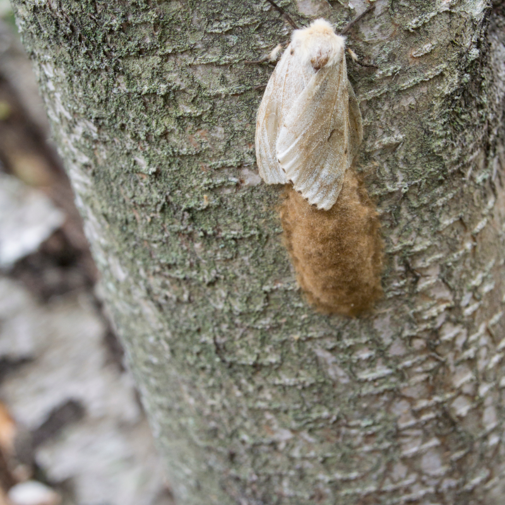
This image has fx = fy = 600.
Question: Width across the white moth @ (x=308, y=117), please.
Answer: 17mm.

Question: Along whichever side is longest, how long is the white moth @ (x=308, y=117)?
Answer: 30mm.

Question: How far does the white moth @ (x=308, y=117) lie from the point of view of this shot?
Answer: 104mm.

